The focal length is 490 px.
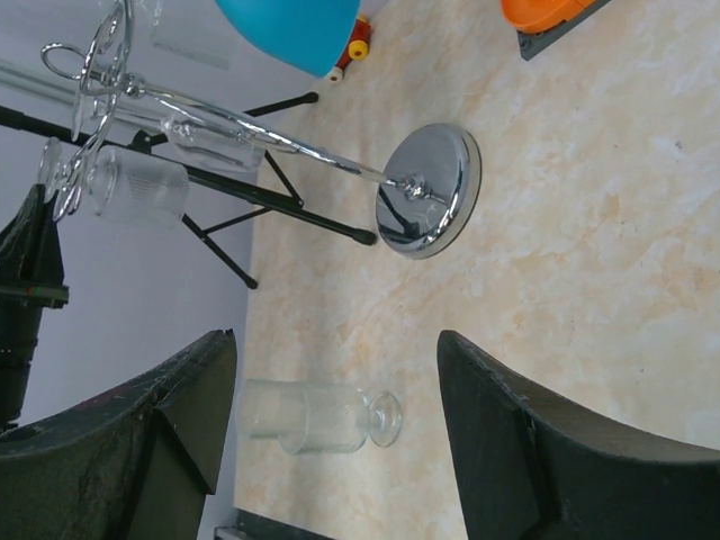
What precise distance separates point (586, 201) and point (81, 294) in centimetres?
76.0

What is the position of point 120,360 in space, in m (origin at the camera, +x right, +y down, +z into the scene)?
(-0.400, 0.151, 0.796)

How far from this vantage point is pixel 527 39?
1.500 feet

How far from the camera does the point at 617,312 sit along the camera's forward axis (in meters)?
0.345

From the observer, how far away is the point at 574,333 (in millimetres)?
368

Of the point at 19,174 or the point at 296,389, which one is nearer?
the point at 296,389

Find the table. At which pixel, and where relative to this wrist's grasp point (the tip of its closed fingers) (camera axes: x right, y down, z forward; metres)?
(335, 339), offset (-0.024, 0.068, 0.485)

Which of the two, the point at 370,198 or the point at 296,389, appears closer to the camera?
the point at 296,389

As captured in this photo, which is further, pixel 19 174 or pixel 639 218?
pixel 19 174

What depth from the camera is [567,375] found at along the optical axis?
366 mm

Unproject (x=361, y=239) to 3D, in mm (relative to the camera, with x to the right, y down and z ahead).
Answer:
(1, -38, 599)

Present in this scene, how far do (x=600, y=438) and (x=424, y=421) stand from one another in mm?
424

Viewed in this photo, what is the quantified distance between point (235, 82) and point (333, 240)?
0.384 meters

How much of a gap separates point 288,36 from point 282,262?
485 millimetres

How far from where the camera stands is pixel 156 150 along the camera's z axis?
0.629 m

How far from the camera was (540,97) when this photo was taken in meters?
0.438

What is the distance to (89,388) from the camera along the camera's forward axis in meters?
0.758

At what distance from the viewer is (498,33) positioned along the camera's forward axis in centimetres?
49.8
